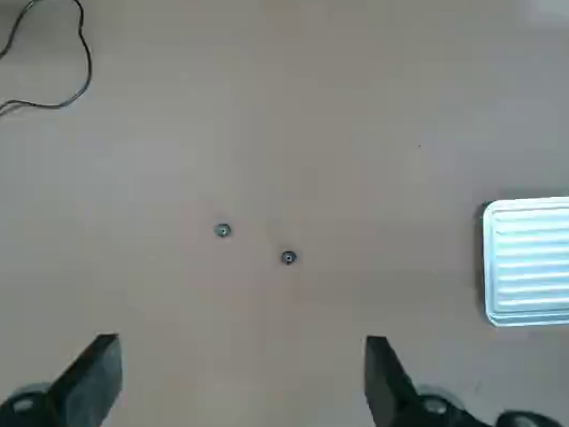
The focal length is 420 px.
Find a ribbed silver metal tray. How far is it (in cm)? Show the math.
Pixel: (546, 244)
Endpoints: (545, 198), (550, 323)
Size in pixels = √((550 - 545)² + (323 - 198)²) = 125 px
Actual size ≈ 19.8 cm
Distance from the camera = focal length × actual size / size in pixels = 420 × 19.8 / 125 = 66.5 cm
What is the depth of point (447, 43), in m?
0.644
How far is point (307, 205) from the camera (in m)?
0.652
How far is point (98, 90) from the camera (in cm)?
64.3
